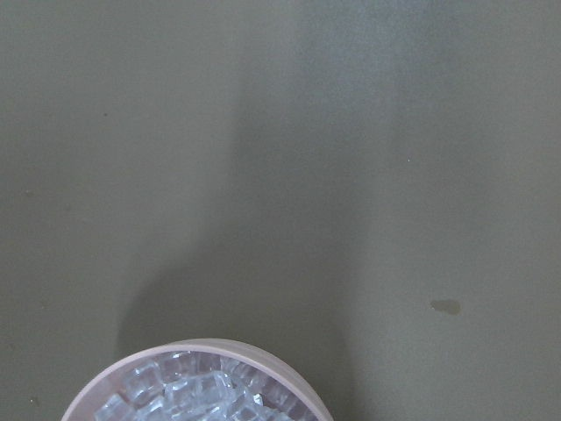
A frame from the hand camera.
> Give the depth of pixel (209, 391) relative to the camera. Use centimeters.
28.3 centimeters
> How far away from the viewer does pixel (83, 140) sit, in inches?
14.1 inches
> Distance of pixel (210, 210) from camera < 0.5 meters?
Yes
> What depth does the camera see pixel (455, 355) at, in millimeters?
311 millimeters
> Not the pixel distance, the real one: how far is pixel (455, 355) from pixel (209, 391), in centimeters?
18.7 centimeters
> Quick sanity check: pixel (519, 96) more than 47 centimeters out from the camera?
No
